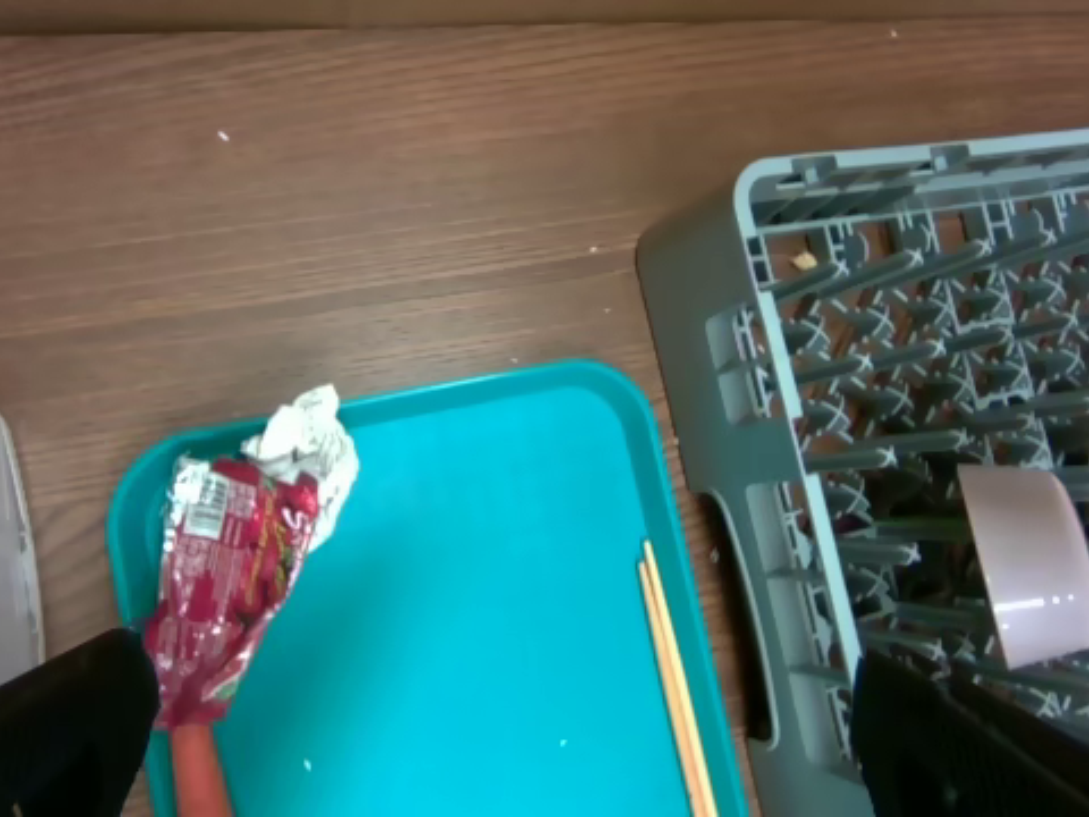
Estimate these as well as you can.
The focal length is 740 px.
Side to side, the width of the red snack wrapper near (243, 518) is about 6cm.
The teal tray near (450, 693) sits 41cm from the camera.
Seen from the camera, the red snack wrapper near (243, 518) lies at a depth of 36cm.
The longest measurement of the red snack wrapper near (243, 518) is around 13cm.
